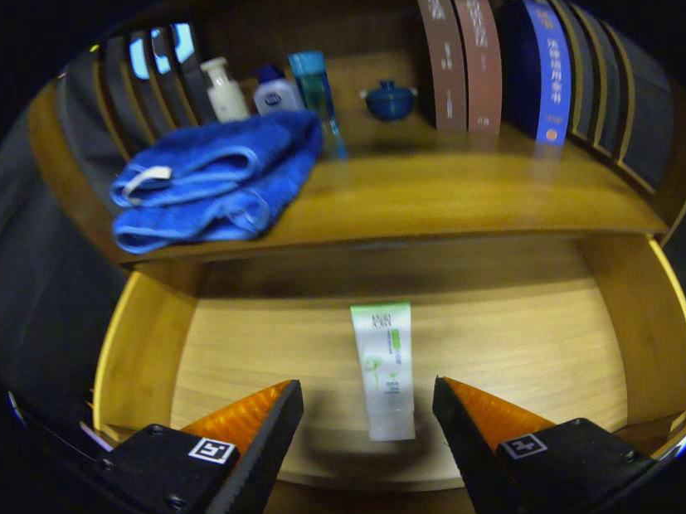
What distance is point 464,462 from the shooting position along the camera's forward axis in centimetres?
7.0

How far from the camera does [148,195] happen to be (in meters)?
0.184

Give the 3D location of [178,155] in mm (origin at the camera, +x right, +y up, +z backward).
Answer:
(-159, 114, -208)

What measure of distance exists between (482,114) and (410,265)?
0.719ft

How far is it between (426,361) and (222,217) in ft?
0.702

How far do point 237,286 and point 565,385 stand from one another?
0.381 metres

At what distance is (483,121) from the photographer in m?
0.243

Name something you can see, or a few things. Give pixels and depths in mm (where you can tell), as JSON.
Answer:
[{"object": "books", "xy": [474, 58]}, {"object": "tube", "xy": [384, 369]}, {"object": "bench", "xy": [461, 198], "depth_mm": 174}, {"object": "small blue lidded pot", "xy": [388, 100], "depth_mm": 279}]

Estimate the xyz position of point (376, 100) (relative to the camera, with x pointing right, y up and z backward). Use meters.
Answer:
(0.036, 0.226, -0.285)

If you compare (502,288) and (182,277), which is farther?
(182,277)

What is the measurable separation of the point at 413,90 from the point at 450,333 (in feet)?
1.107

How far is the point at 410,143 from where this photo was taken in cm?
25.6

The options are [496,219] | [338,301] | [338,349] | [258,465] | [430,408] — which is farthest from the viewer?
[338,301]

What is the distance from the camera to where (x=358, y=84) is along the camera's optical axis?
35.5cm

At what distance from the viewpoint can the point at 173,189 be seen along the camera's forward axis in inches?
7.12

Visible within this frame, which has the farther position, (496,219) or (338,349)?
(338,349)

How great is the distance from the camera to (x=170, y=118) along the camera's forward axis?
0.869 ft

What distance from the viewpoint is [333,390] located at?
0.705 feet
